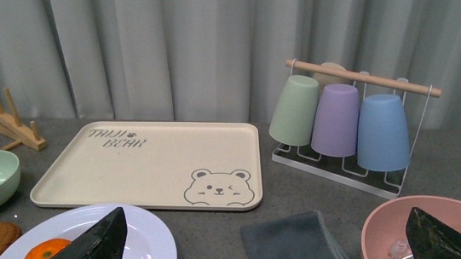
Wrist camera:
The TCP must translate sideways to align with the grey cloth at pixel (296,255), by 7.7 cm to the right.
Only counting the approach direction, the grey cloth at pixel (296,255) is forward of the fingertip plane by 24.0 cm.
Seen from the hand camera, aiming at the grey cloth at pixel (296,255) calls for a shift down.
